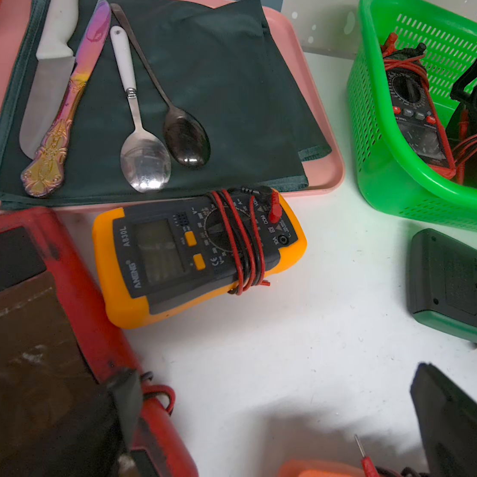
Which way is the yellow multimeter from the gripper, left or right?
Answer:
Left.
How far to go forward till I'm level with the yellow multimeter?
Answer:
0.088 metres.
